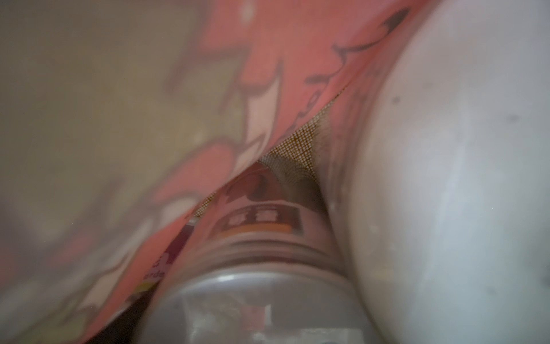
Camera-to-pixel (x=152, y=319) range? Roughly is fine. roughly 70 mm
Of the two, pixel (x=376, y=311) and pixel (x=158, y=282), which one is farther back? pixel (x=158, y=282)
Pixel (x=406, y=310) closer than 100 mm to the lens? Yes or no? yes
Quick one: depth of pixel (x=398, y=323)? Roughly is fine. roughly 60 mm
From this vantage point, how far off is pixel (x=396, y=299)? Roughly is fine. roughly 60 mm
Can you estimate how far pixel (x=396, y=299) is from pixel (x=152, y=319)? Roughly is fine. roughly 84 mm
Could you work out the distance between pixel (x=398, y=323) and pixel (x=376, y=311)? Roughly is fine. roughly 6 mm
